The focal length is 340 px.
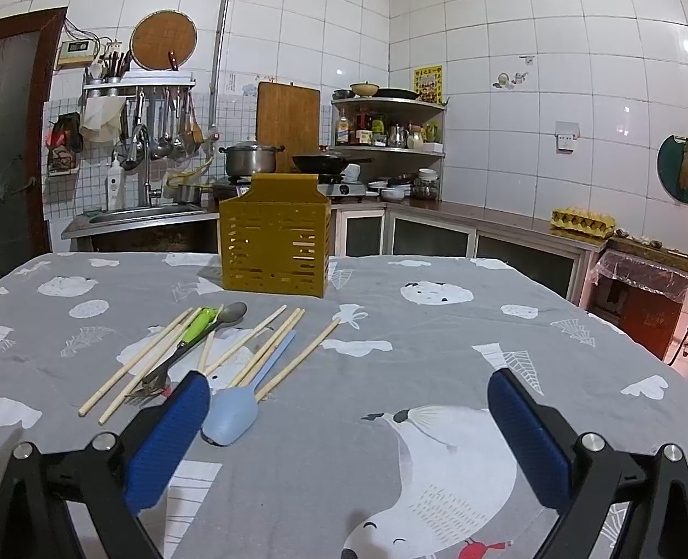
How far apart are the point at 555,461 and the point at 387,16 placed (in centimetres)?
293.6

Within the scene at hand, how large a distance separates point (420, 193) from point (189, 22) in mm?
1768

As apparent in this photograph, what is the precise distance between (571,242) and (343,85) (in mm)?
1776

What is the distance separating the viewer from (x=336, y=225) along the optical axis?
1600mm

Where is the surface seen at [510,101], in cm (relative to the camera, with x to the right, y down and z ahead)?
(97.6, -103.9, 160.2)

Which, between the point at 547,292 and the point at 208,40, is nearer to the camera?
the point at 547,292

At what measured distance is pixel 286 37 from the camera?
167.6 centimetres

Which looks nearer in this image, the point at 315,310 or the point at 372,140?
the point at 315,310

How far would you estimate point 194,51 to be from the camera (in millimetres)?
1379

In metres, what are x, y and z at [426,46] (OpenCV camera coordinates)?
(0.585, -1.650, 1.923)

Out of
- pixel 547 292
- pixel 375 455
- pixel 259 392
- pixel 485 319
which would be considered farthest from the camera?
pixel 547 292

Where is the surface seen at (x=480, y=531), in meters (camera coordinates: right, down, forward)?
(0.077, 0.143, 0.139)

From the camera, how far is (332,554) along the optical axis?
132 mm

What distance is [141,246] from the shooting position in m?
1.12

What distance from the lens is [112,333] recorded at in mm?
320

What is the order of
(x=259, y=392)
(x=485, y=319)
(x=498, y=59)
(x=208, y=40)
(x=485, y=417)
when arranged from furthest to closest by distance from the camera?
(x=498, y=59) > (x=208, y=40) > (x=485, y=319) > (x=259, y=392) > (x=485, y=417)

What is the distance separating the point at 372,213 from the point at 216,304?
4.593 ft

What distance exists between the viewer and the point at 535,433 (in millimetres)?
71

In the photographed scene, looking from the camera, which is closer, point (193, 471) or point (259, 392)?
point (193, 471)

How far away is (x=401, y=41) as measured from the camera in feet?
6.82

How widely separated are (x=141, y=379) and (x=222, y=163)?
1.68 meters

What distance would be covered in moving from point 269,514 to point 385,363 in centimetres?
18.8

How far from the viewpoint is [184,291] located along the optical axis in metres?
0.45
